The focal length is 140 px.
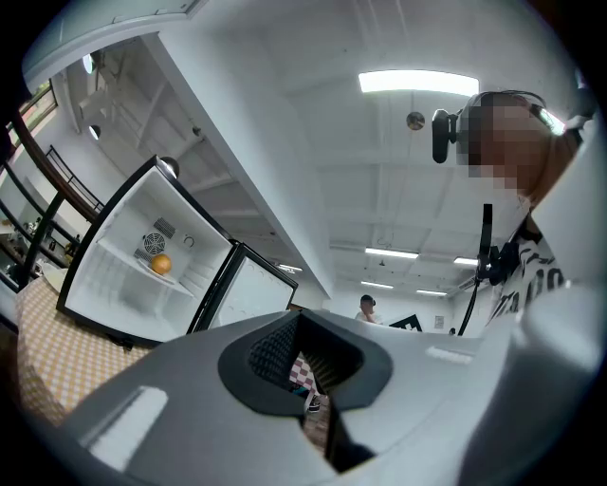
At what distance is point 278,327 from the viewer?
0.08 metres

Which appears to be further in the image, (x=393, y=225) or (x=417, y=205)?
(x=393, y=225)

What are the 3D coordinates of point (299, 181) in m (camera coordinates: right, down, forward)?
(-0.060, -1.106, 2.517)

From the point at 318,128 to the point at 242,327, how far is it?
2.91m

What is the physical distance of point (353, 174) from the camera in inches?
104.79

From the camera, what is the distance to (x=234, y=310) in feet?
1.55

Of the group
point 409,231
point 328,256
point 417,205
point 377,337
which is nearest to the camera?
point 377,337

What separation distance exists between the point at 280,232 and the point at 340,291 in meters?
4.89

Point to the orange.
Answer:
[160, 265]

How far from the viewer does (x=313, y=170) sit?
2.89 meters

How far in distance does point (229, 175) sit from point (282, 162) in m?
2.22

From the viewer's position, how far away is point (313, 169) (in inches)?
113.11

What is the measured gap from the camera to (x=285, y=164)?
2.06 meters

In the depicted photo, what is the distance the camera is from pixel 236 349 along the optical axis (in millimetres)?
56

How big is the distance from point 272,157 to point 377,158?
6.084 ft

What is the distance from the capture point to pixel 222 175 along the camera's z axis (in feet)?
11.31

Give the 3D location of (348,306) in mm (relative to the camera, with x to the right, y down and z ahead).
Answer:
(1954, 2736, 5616)

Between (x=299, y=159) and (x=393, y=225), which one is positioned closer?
(x=299, y=159)
